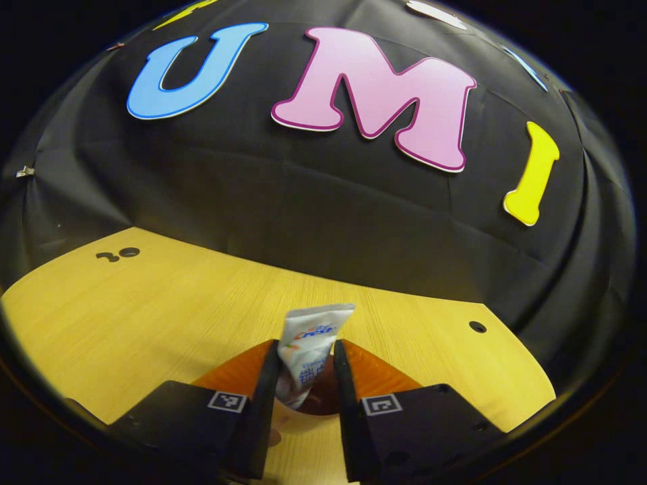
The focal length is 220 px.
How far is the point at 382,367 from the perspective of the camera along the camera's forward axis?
3.95 inches

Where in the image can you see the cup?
[324, 403]

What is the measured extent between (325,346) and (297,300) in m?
0.270

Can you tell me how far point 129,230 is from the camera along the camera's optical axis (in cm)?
44.4

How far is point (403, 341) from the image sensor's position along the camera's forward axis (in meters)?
0.313

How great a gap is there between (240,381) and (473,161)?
0.456m

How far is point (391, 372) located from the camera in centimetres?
9.4

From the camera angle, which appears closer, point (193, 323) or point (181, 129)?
point (193, 323)

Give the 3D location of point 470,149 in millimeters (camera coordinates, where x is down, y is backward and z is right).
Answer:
(-189, -285, 265)

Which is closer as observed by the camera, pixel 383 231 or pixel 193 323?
pixel 193 323

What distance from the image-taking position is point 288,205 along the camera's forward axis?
1.282 feet

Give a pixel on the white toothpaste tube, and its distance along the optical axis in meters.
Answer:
(313,329), 0.119 meters

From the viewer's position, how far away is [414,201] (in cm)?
35.6

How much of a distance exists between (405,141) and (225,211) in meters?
0.370

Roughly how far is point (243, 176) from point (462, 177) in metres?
0.405

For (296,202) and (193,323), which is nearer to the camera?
(193,323)

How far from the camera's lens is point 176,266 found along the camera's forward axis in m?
0.370

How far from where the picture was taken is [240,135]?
315 mm

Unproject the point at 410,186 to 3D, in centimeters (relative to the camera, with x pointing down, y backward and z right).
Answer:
(-11.1, -34.2, 15.2)
